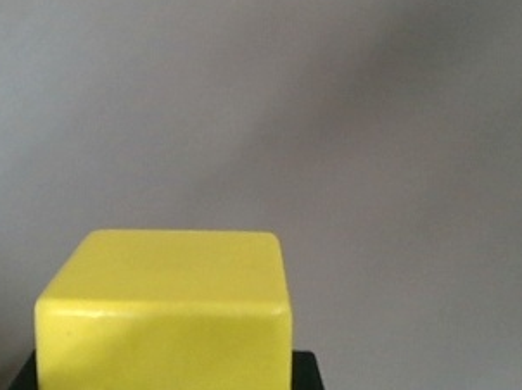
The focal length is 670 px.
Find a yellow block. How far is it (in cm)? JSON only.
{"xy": [165, 328], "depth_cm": 13.1}
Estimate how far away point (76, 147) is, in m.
0.448
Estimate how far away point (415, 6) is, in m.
0.445
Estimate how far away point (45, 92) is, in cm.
44.0
